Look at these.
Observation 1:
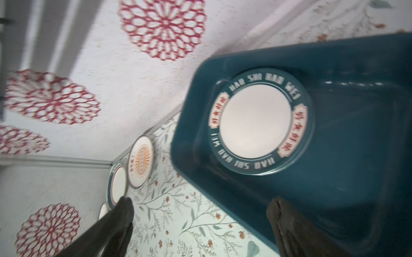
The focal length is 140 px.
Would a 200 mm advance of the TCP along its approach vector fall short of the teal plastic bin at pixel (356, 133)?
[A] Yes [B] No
[B]
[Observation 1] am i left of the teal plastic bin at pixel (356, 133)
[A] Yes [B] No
[A]
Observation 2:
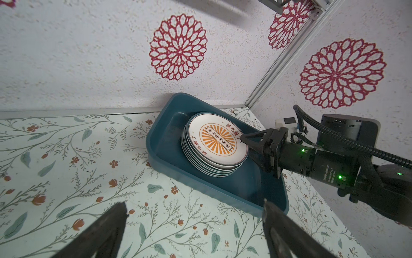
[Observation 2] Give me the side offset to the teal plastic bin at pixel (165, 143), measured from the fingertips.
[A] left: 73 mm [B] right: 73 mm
[A]
